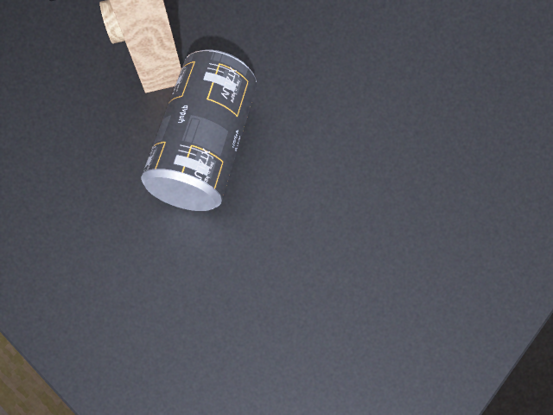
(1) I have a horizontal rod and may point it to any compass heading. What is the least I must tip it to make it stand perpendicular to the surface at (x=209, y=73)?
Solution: around 89 deg
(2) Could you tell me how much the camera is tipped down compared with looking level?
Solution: around 67 deg
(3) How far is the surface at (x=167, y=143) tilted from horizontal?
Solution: around 25 deg
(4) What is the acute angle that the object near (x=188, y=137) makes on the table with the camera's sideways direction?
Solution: around 77 deg
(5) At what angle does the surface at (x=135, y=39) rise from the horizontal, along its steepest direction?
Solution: around 90 deg
